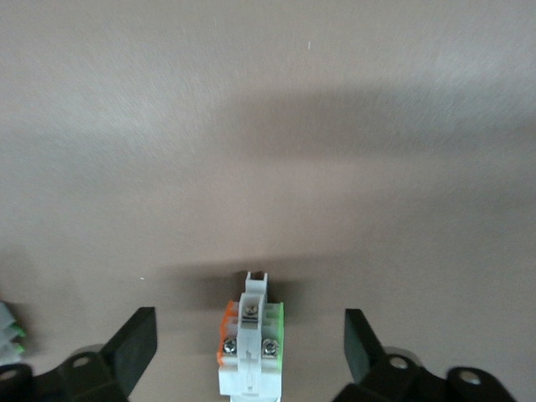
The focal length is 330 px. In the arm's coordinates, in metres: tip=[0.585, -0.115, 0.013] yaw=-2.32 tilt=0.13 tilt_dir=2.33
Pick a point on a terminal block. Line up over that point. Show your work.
Terminal block: at (249, 343)
Going straight down, the gripper lands at: (250, 327)
Offset right in the picture ≈ 0.002 m
Offset up in the picture ≈ 0.003 m
Picture right, in the arm's axes = (cos(yaw), sin(yaw)) = (cos(-2.32), sin(-2.32)) = (-0.681, -0.732)
Picture up, in the arm's axes = (-sin(yaw), cos(yaw)) = (0.732, -0.681)
Move = offset right · picture right + offset up · picture up = 0.002 · (-0.681, -0.732) + 0.003 · (0.732, -0.681) = (0.001, -0.004) m
New position = tip + move = (0.585, -0.115) + (0.001, -0.004) = (0.586, -0.119) m
Length of the move = √(0.001² + (-0.004)²) = 0.004 m
Lined up before moving (within 0.02 m)? 0.004 < 0.02, so yes
